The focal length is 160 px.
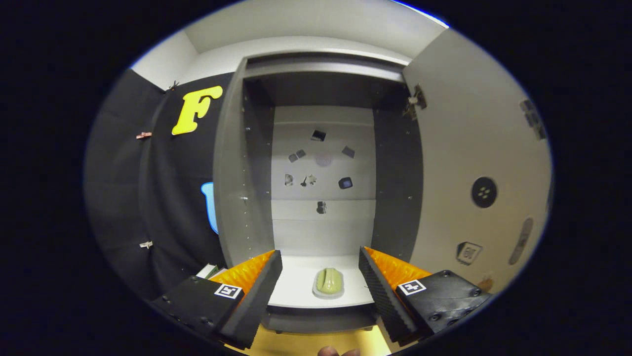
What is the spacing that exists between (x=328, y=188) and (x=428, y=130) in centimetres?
35.8

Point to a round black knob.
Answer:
[484,192]

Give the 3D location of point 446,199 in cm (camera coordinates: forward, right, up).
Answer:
(20.2, 20.3, -2.7)

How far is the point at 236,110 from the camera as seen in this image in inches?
9.24

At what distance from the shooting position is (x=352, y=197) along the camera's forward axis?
0.523 meters

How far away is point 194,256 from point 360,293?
819 millimetres

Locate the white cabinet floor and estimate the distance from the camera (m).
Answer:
(301, 282), 0.348 m

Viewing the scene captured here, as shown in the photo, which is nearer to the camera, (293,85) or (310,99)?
(293,85)

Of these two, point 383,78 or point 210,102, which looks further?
point 210,102

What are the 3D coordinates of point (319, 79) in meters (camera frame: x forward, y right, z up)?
(0.280, -0.001, 0.259)

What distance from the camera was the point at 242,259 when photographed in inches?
9.91

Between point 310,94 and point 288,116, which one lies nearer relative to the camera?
point 310,94

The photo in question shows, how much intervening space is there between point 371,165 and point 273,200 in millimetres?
349

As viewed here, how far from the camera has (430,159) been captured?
0.786 ft

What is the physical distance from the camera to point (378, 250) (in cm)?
45.0

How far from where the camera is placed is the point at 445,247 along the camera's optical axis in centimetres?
18.6

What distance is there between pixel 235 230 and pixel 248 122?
0.246 metres

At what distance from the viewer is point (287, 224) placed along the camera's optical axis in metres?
0.507

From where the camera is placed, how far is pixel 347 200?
1.713 feet
